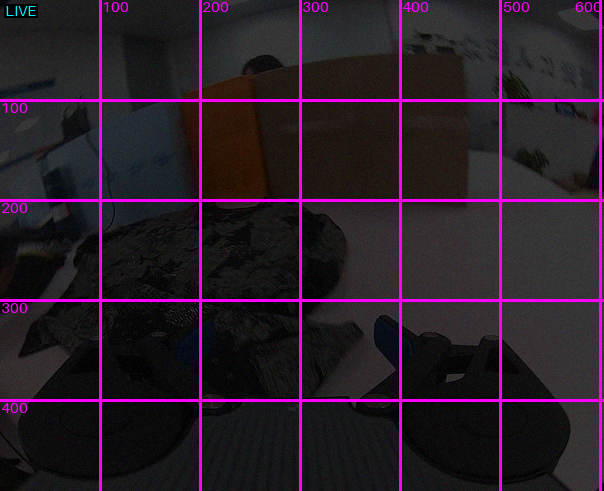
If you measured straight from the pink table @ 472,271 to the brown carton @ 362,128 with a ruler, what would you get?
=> 30.8 centimetres
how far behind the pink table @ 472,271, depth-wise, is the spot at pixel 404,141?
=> 15.5 centimetres
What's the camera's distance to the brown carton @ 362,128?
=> 45.3 centimetres
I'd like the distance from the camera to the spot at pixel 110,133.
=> 54.5 centimetres
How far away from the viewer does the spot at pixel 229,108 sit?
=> 53.0 centimetres
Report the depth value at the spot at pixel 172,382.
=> 6.2 centimetres
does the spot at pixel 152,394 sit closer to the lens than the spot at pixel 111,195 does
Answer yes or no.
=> yes
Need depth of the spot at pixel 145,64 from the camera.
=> 305.2 centimetres
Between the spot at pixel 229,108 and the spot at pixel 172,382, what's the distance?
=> 58.3 centimetres
